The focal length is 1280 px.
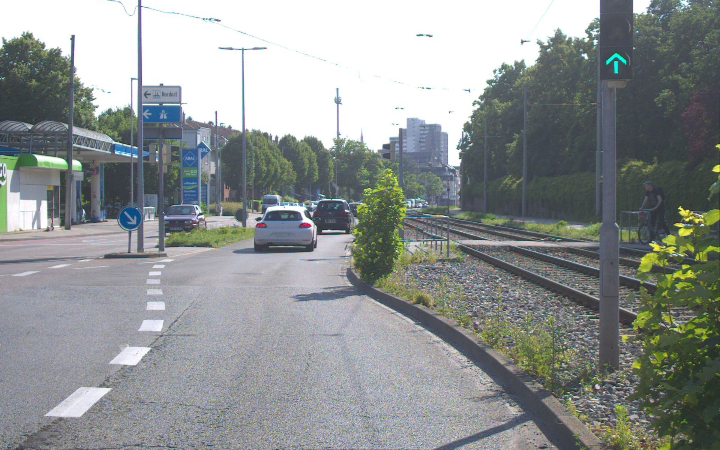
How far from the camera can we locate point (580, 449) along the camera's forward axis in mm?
7761

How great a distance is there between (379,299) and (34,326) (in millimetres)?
6416

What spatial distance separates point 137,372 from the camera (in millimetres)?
11441

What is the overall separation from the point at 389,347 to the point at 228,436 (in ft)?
17.9

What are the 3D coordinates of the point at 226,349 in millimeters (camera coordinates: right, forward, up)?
(-1351, 13231, -1322)

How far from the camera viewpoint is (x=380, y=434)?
859 cm

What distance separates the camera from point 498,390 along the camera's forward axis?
10.7m

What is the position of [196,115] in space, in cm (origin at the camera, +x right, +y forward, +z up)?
(-462, 3691, 300)

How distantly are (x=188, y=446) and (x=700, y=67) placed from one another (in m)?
65.5

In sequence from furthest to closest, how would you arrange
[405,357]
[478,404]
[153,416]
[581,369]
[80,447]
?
[405,357] > [581,369] > [478,404] > [153,416] > [80,447]

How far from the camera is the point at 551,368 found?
10.0 metres

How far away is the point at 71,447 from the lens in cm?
804

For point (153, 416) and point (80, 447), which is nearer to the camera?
point (80, 447)

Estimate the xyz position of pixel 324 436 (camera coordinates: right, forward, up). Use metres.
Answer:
(-0.22, 8.50, -1.42)

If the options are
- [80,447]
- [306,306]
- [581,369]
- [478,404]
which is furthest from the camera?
[306,306]

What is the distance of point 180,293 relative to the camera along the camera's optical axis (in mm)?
20960

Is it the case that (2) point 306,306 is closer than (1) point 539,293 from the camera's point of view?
Yes

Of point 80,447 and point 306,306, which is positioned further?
point 306,306

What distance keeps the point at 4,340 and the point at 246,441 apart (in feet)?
21.3

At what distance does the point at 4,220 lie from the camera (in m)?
61.2

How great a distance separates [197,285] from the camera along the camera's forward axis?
23273mm

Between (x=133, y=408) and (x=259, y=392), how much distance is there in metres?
1.36

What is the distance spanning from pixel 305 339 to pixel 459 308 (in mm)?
3816
